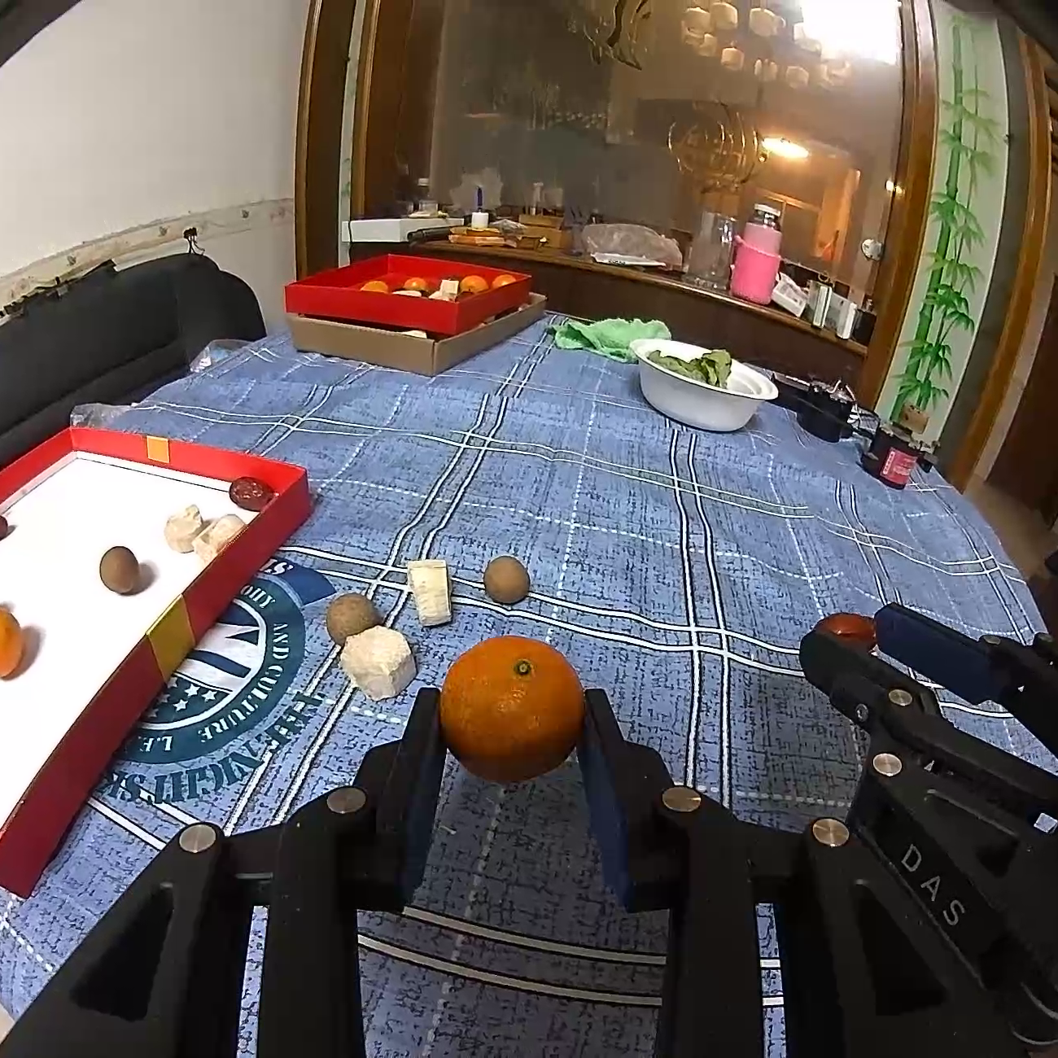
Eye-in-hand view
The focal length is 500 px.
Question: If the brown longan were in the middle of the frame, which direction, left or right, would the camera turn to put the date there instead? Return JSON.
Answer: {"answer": "right"}

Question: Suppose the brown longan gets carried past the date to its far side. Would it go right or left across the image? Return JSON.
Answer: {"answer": "right"}

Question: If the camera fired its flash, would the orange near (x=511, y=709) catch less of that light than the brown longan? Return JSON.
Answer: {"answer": "no"}

